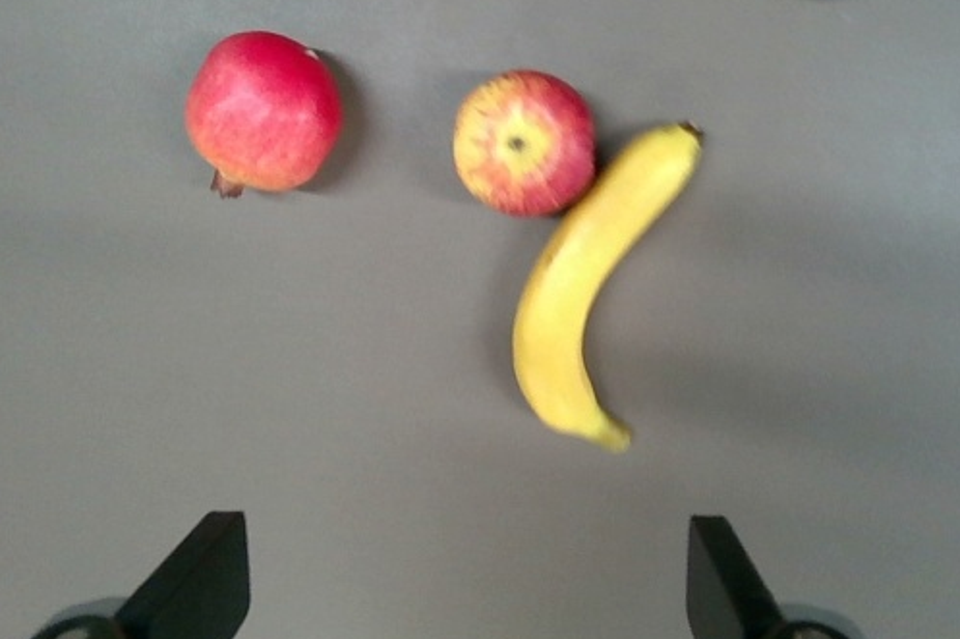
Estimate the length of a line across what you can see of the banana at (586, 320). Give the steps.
Real size ≈ 16.8 cm
Edge pixels: (559, 431), (632, 141)
Size in the image = √((632 − 559)² + (431 − 141)²) = 299 px
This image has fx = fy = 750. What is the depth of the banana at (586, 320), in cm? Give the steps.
Depth = focal length × real size ÷ size in the image = 750 × 16.8 ÷ 299 = 42.1 cm
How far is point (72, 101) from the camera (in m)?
0.43
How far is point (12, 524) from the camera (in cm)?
48.2
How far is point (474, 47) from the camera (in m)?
0.41
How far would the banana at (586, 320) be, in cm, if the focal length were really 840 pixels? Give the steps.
Depth = focal length × real size ÷ size in the image = 840 × 16.8 ÷ 299 = 47.2 cm
